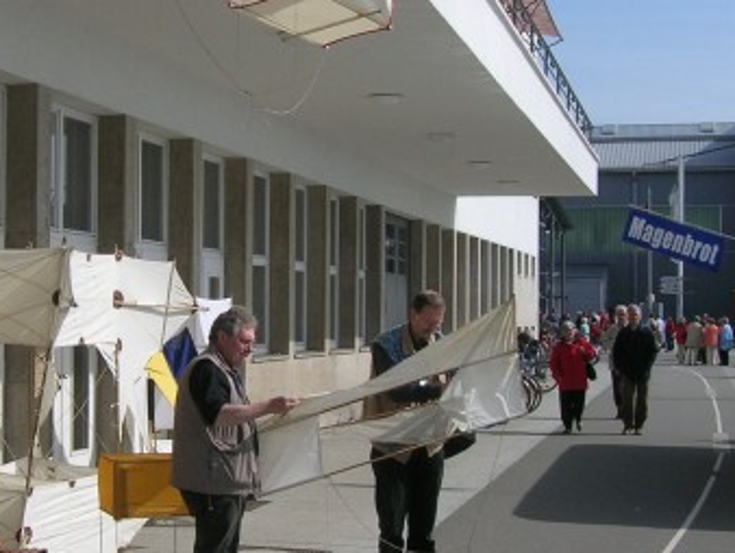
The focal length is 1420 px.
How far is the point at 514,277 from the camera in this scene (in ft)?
149

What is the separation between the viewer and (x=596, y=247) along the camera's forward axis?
80672mm

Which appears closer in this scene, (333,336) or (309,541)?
(309,541)

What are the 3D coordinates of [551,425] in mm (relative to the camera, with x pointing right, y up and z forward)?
(2959, -2418, 23293)

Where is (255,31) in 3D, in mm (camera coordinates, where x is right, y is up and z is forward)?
(-1129, 2462, 14252)

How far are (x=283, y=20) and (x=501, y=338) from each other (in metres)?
2.77

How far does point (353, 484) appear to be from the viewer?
50.3 ft

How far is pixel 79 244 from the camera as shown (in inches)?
581

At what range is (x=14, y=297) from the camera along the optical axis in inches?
370

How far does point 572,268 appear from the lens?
8147cm

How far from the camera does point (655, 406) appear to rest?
2796 cm

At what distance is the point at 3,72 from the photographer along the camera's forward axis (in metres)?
12.6

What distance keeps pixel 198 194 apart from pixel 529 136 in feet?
24.2

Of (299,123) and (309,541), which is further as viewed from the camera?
(299,123)

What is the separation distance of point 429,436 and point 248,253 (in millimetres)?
11184

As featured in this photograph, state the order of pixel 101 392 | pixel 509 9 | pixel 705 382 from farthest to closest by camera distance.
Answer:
pixel 705 382, pixel 509 9, pixel 101 392

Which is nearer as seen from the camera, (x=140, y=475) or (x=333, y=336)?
(x=140, y=475)

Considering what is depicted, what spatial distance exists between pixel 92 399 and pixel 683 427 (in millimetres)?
11756

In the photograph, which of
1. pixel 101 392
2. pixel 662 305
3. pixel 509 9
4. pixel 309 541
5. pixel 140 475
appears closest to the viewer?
pixel 140 475

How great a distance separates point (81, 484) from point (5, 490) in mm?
682

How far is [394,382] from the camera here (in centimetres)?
807

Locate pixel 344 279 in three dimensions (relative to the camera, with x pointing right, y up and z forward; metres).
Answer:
(-0.40, -0.06, 24.69)

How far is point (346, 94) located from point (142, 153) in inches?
119
